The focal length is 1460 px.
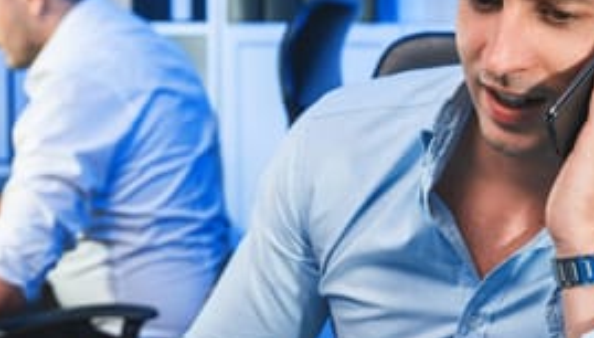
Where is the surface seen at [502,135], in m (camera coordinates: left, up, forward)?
(-0.19, 0.03, 1.35)

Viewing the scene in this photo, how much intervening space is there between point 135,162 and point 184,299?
0.26 m

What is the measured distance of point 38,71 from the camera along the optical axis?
2.58m

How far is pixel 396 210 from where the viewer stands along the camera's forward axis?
1.48 meters

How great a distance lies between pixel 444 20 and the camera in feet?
12.1

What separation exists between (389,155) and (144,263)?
115cm

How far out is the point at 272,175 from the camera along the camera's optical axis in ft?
5.06

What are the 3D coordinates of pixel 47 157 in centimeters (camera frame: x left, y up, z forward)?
(42, 2, 242)

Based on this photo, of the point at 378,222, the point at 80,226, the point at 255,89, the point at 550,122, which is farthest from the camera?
the point at 255,89

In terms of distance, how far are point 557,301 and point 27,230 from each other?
1.32 meters

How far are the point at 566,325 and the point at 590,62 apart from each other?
24cm

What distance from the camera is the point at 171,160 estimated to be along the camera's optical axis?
2.58 m

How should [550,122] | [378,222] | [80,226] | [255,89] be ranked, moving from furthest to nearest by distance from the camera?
1. [255,89]
2. [80,226]
3. [378,222]
4. [550,122]

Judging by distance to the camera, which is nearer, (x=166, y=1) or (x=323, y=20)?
(x=323, y=20)

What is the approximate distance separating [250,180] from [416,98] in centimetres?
216

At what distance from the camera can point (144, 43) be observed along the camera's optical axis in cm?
262

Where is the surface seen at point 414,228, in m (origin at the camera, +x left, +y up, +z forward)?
(-0.12, -0.06, 1.46)

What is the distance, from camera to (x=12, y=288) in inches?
93.2

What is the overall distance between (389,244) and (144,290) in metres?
1.17

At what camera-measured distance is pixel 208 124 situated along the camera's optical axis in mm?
2685

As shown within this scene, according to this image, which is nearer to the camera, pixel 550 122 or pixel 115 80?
pixel 550 122

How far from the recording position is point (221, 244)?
2.72 meters
